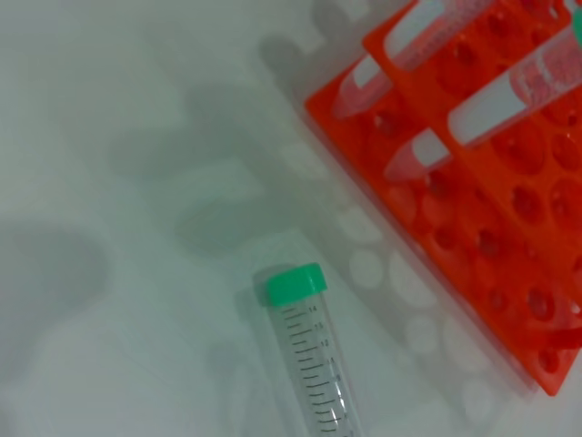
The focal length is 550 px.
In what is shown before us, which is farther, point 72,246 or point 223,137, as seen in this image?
point 223,137

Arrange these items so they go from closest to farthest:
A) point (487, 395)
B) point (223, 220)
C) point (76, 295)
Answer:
point (76, 295) < point (223, 220) < point (487, 395)

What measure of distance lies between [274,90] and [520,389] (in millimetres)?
168

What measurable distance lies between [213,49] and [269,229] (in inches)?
3.06

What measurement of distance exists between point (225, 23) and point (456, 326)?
16.2cm

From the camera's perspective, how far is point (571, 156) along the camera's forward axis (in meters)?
0.222

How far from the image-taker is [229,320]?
0.196 metres

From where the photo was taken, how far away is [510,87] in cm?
17.2

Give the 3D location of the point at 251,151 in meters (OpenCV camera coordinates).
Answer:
(-0.013, -0.028, 0.220)

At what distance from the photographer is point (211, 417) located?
0.602 ft

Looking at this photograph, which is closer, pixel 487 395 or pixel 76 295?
pixel 76 295

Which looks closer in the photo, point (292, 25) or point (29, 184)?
point (29, 184)

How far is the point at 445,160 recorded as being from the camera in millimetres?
208

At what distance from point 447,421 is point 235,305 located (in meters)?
0.100

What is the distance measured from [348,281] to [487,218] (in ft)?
0.253

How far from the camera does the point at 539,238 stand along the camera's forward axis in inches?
7.81

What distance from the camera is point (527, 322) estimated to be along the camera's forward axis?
0.808 ft

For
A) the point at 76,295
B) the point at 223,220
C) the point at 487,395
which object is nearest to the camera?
the point at 76,295

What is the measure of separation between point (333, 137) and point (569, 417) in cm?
16.7

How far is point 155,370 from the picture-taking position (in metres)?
0.180

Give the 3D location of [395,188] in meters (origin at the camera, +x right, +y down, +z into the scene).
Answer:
(0.047, -0.014, 0.235)

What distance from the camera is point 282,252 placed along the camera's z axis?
0.213 m

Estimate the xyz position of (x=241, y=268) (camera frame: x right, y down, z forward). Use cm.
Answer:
(-1.6, 1.7, 20.4)
